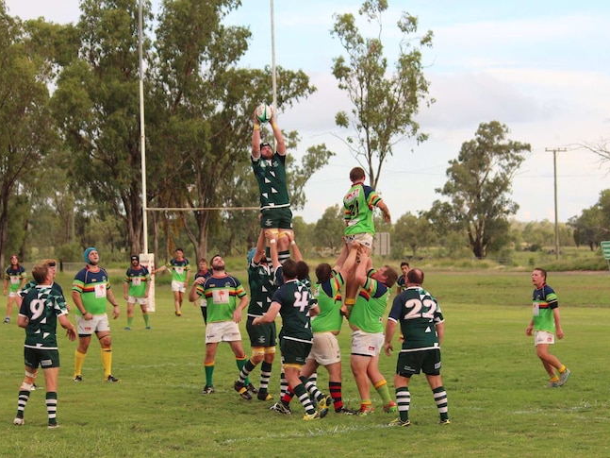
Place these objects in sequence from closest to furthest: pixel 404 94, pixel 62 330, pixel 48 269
pixel 48 269 < pixel 62 330 < pixel 404 94

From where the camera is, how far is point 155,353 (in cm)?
2197

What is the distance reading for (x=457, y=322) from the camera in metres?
31.9

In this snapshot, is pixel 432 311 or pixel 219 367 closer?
pixel 432 311

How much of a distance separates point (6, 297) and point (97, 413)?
1531 inches

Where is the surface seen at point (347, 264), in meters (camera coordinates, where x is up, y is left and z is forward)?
(-0.56, -0.67, 14.58)

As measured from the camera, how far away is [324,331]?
44.8 ft

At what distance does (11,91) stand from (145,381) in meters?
59.4

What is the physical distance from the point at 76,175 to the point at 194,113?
373 inches

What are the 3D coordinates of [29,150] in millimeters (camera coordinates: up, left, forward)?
(6266, 22035, 74999)

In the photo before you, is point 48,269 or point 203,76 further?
point 203,76

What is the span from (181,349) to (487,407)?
34.2 feet

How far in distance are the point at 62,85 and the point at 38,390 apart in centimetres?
4844

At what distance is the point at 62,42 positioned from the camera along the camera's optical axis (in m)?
64.4

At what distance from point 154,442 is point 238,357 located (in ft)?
13.5

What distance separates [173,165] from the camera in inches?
2674

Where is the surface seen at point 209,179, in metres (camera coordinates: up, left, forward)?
(3.69, 7.17, 70.24)

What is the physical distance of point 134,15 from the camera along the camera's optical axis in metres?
65.5

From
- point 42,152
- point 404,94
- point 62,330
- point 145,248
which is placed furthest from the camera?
point 42,152

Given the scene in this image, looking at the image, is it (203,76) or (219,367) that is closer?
(219,367)

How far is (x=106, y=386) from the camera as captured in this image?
1649cm

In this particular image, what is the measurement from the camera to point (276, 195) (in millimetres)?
16124

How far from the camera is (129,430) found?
1248cm
